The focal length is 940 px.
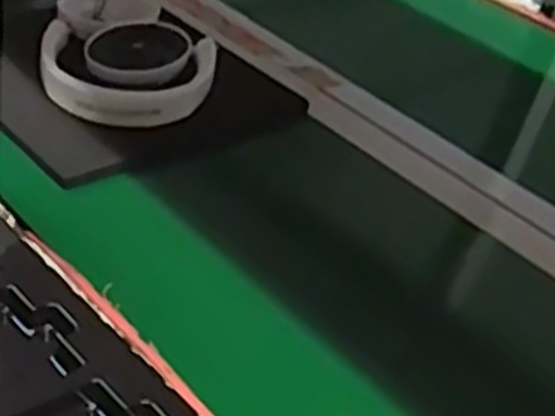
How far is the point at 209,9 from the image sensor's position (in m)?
1.018

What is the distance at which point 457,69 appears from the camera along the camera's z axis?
127.9 cm

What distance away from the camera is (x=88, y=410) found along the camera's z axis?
47.4 centimetres

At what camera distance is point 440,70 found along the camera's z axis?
4.308ft

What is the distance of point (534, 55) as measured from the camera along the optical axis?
1.156 metres

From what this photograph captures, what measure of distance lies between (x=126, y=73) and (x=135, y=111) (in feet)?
0.157

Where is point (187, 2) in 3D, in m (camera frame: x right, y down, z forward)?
(-0.098, -0.214, 1.012)

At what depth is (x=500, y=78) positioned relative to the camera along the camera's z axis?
121.6cm

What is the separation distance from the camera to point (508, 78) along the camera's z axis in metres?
1.206

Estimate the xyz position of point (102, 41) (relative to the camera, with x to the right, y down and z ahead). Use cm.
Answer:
(-15.5, -14.6, 82.7)

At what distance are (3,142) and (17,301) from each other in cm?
20.7

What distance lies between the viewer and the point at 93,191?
72.0 cm

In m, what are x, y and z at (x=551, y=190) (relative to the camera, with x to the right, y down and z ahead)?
(0.311, -0.016, 1.193)

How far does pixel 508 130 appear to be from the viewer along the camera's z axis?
1.212 m
